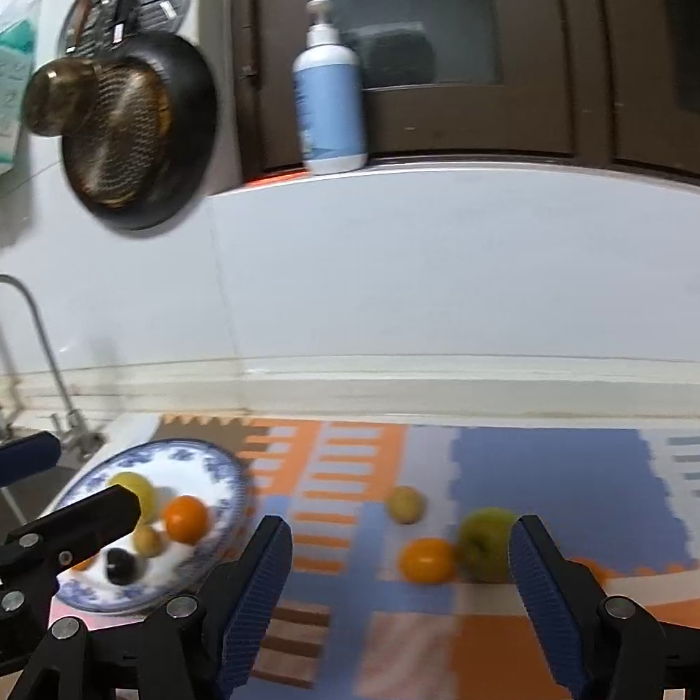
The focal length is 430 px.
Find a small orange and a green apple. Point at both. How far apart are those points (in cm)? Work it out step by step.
Small orange: at (426, 560), depth ≈ 25.6 cm
Green apple: at (484, 532), depth ≈ 25.1 cm
Difference across the image ≈ 4.0 cm
Depth difference = 25.6 - 25.1 = 0.5 cm
Distance = √(difference across the image² + depth difference²) = √(4.0² + 0.5²) = 4.0 cm
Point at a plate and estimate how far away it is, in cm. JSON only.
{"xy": [198, 469], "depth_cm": 37.2}
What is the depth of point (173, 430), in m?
0.440
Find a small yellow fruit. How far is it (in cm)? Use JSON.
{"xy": [144, 488], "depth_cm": 30.9}
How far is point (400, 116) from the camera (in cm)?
36.2
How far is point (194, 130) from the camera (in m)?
0.301
